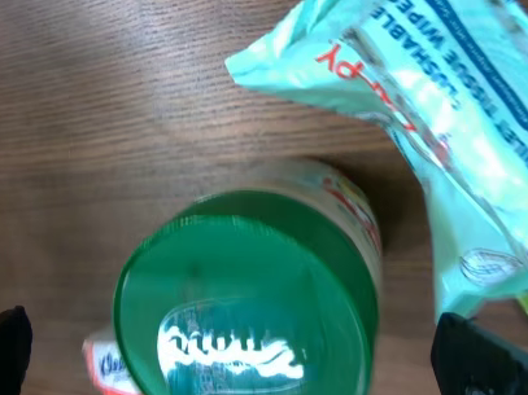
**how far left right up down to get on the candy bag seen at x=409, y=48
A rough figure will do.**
Right by 0.05 meters; up by 0.06 meters.

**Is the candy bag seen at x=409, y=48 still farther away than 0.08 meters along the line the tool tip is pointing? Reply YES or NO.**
NO.

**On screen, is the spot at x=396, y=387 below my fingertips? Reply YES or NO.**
YES.

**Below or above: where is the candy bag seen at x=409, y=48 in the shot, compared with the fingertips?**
Above.

